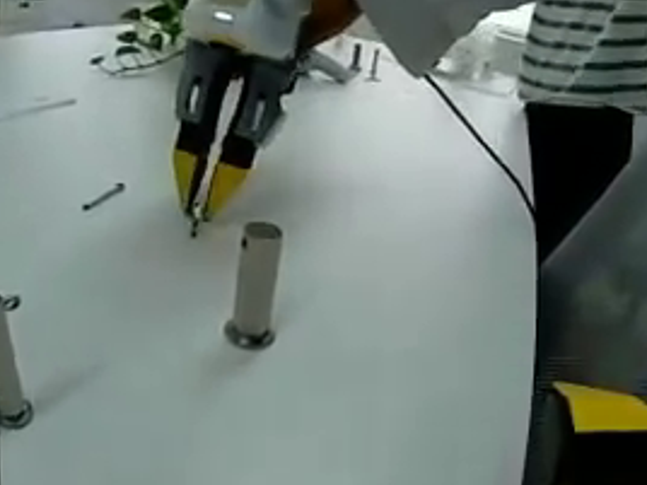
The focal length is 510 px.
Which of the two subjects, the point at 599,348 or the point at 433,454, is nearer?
the point at 433,454

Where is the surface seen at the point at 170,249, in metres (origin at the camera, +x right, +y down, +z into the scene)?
(-0.102, 0.006, 0.330)

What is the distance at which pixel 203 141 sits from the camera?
14.05 inches

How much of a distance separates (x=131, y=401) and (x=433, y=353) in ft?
0.543

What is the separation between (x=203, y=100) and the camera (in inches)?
13.58

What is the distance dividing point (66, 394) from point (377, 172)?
41.1 cm

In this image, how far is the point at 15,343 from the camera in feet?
0.719

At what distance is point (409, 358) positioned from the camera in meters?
0.278

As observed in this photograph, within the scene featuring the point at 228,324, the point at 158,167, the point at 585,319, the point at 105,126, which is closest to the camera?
the point at 228,324

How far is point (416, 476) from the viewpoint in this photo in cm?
20.5

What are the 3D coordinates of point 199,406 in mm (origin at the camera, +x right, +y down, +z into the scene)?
(-54, 76, 219)

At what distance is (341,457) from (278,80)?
24.6 cm

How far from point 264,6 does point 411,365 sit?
0.222 metres

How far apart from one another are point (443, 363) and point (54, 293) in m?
0.223

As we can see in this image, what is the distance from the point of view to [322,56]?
3.192ft

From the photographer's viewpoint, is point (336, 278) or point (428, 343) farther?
point (336, 278)

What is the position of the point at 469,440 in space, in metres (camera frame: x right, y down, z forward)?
(0.072, 0.097, 0.229)

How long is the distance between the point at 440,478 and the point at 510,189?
437 mm

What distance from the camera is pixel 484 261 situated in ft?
1.304

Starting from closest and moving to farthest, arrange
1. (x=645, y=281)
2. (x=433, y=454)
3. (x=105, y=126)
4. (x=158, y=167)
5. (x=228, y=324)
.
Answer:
(x=433, y=454) < (x=228, y=324) < (x=645, y=281) < (x=158, y=167) < (x=105, y=126)

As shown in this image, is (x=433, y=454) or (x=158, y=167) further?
(x=158, y=167)

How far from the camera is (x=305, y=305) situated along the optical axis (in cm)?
30.7

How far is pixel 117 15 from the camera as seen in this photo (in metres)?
3.018
